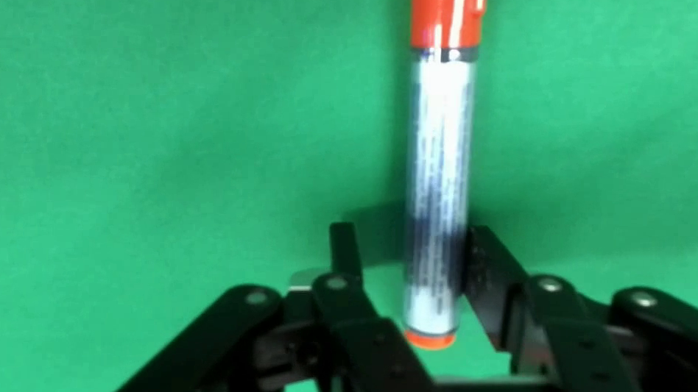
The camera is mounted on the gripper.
Operator: What's the camera depth reading for point 56,379, in inches? Reply in plain English.
Robot: It's about 7.6 in away.
Operator: Does point 124,183 or point 598,296 sit farther from the camera? Reply in plain English.
Robot: I'd go with point 598,296.
Operator: Find the distance between point 70,3 and point 499,116. In inches, please. Reply in plain English.
Robot: My estimate is 5.0 in.
Operator: Distance of point 578,164 from the lens, in inches? Reply in plain English.
Robot: That's 6.8 in.
Operator: Point 636,340 closer than 2.3 in to the lens? Yes or no?
Robot: No
Operator: Checking: how far is point 499,116 from my camera right now, in inches? Reply in plain English.
Robot: It's roughly 6.5 in from the lens.
